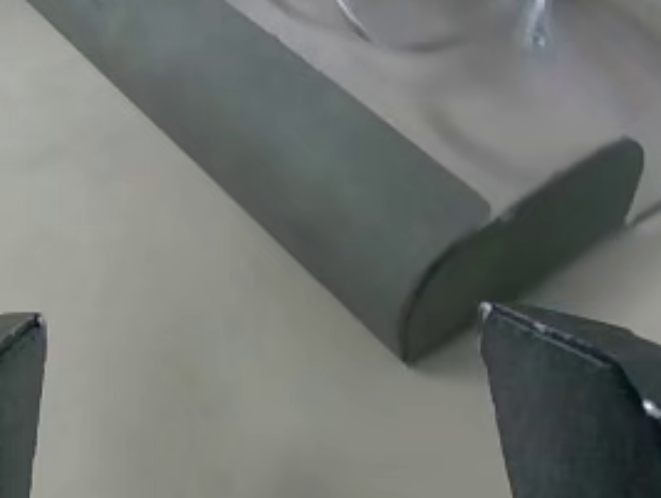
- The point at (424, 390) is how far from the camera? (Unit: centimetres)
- about 12 cm
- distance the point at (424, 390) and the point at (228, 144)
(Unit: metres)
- about 0.05 m
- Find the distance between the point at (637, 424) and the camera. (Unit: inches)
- about 3 in
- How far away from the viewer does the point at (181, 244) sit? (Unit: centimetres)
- about 16 cm
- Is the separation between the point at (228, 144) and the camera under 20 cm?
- yes
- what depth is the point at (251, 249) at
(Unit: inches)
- about 6 in
